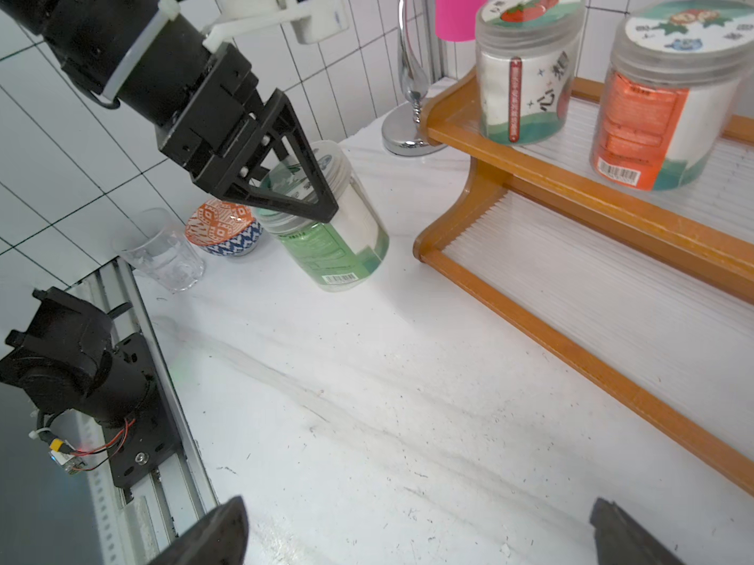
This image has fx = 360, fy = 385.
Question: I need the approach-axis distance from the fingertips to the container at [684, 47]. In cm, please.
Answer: Still 19.1 cm.

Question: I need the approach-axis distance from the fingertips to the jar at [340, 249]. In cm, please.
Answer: Still 22.1 cm.

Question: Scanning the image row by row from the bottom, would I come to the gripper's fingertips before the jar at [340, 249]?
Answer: Yes.

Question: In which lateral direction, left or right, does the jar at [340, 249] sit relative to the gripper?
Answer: From what I can see, left.

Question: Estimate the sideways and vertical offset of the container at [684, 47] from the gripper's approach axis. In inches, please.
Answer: Move 6.1 in right and 5.0 in up.

